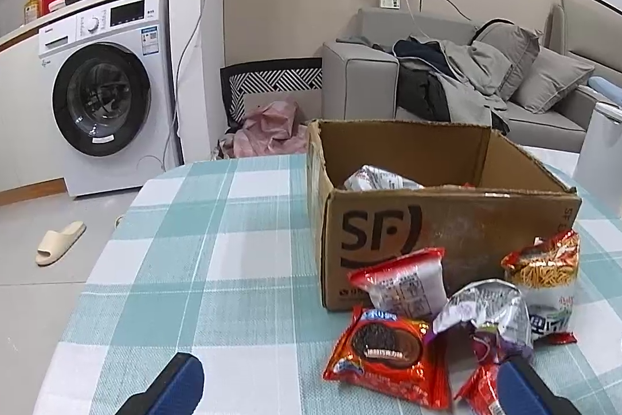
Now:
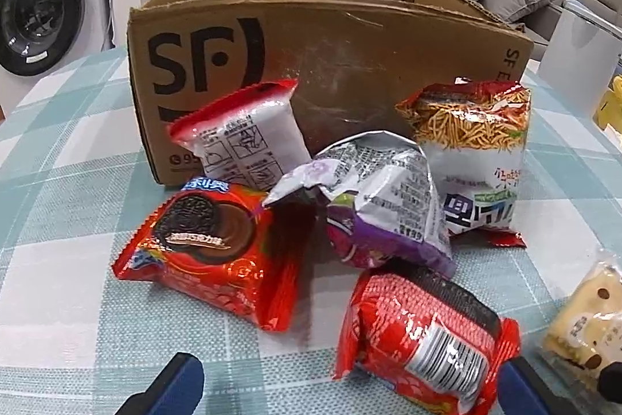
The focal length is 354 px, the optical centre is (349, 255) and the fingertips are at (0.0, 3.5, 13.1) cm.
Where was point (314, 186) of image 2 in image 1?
[467, 321]
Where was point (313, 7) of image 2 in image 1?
[455, 198]
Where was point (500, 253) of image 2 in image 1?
[560, 348]
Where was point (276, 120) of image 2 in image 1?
[432, 276]
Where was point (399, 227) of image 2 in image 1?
[516, 339]
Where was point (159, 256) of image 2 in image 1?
[358, 364]
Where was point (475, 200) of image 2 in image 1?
[547, 318]
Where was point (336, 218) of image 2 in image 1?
[480, 337]
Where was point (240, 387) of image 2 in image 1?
out of view
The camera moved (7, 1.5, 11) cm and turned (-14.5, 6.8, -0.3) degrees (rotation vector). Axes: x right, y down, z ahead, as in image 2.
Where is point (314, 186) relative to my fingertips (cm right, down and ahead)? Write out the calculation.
In image 1: (467, 321)
Lens distortion: too large to triangulate
Estimated depth ≈ 14.5 cm
Right of the camera = (x - centre x) * depth / focal length = (314 - 349) * 14.5 / 354 = -1.4 cm
Down from the camera = (y - centre y) * depth / focal length = (186 - 255) * 14.5 / 354 = -2.8 cm
From the fingertips = (right, down, depth) - fingertips = (-1.4, -2.8, 14.5) - (0.0, 3.5, 13.1) = (-1.4, -6.3, 1.4) cm
Between the fingers? no
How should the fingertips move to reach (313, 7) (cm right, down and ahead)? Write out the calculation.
In image 1: (455, 198)
Lens distortion: too large to triangulate
Estimated depth ≈ 14.7 cm
Right of the camera ≈ -1.8 cm
Down from the camera ≈ -12.6 cm
From the fingertips = (right, down, depth) - fingertips = (-1.8, -12.6, 14.7) - (0.0, 3.5, 13.1) = (-1.8, -16.1, 1.6) cm
Between the fingers? no
